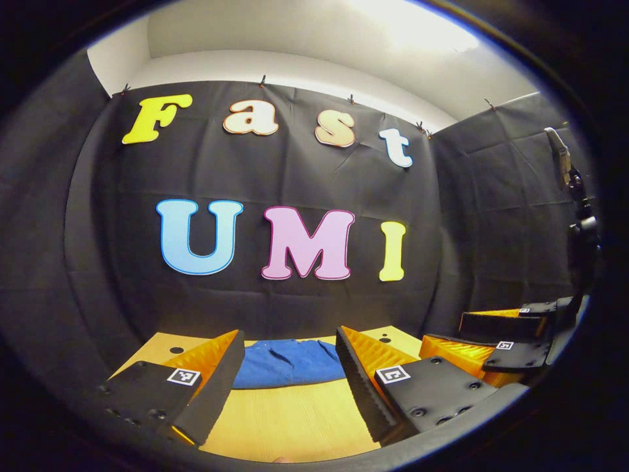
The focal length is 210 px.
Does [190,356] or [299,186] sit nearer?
[190,356]

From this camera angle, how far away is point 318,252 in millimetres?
835

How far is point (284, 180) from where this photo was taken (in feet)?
2.640

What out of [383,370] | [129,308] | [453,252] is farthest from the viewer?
[453,252]

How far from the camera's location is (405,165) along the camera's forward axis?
1008mm

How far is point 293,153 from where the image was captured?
0.818 metres

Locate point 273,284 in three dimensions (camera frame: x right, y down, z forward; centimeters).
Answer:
(-15.6, 21.5, 78.0)

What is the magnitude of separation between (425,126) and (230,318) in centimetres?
175.6

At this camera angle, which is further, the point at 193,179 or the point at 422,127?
the point at 422,127

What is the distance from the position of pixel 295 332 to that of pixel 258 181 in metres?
0.721

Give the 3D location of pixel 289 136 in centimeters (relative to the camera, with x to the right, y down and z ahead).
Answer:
(-9.6, -49.1, 81.4)

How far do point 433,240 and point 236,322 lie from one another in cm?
109.3

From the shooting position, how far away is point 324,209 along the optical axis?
0.854 meters

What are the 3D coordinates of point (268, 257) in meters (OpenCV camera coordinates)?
(-0.174, 0.092, 0.775)

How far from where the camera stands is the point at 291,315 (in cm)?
80.1

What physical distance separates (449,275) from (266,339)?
1.010m

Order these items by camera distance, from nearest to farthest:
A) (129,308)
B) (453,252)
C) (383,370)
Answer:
(383,370) < (129,308) < (453,252)

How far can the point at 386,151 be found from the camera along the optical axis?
3.188ft

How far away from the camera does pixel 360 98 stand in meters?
0.995

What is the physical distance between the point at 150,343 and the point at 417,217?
4.576 ft

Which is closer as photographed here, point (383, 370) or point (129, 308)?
point (383, 370)

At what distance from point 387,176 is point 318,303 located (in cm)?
74.9

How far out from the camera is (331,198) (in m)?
0.865
